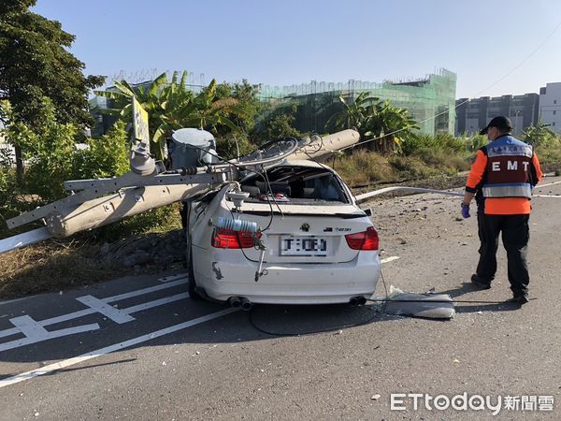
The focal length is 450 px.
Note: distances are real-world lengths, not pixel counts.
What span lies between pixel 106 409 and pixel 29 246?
179 inches

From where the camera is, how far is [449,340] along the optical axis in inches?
162

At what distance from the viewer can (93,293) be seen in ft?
18.1

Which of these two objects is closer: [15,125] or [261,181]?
[261,181]

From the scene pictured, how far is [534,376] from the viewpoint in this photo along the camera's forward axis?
11.3ft

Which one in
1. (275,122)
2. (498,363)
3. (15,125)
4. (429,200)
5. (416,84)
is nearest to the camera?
(498,363)

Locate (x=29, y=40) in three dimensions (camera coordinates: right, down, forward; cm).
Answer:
(-988, -668, 1786)

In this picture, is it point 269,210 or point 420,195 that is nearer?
point 269,210

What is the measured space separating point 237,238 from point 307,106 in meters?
39.5

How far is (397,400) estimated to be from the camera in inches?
124

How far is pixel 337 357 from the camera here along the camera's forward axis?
12.4 ft

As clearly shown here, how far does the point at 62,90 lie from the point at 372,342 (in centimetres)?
2043

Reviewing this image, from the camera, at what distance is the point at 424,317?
15.2ft

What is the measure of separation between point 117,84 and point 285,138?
12236 millimetres

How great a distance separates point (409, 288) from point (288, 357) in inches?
92.1

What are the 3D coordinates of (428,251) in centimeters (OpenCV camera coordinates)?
(243, 67, 743)

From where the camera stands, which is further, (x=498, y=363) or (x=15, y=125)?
(x=15, y=125)

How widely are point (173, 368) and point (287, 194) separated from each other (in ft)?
8.36

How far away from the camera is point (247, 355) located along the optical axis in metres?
3.84

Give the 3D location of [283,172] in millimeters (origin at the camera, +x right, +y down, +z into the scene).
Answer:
(40, -466, 5586)

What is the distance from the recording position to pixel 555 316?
4594 mm

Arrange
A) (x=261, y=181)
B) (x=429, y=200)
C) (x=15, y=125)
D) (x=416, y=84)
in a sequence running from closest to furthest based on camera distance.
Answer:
(x=261, y=181), (x=15, y=125), (x=429, y=200), (x=416, y=84)

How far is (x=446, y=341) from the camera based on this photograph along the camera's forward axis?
4.07 metres
